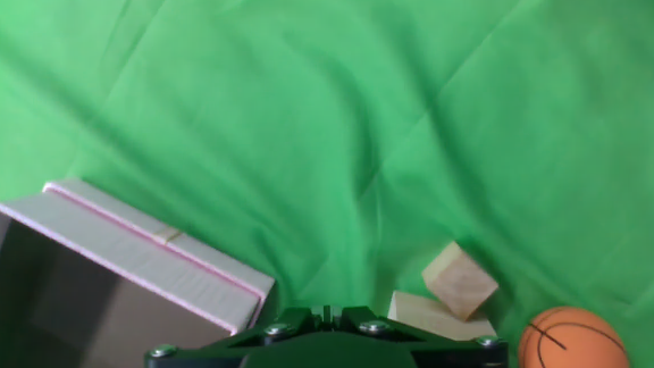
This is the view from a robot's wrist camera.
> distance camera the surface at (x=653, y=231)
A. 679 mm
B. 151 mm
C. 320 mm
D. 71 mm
C.
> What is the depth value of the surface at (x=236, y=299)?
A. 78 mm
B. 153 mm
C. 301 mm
C.
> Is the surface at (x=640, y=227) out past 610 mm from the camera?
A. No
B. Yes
A.
